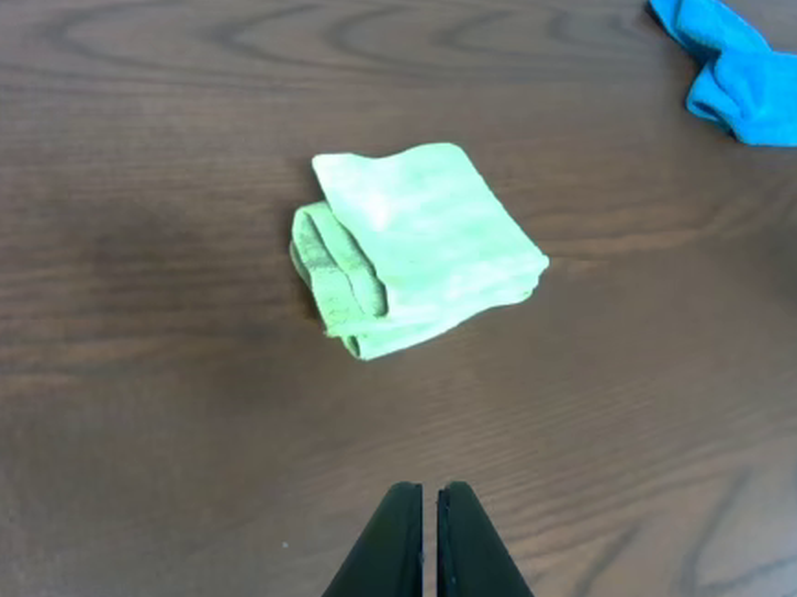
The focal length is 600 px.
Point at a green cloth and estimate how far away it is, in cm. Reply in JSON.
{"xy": [414, 254], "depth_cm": 35.9}
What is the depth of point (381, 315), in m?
0.34
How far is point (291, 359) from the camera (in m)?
0.35
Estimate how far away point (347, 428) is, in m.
0.35
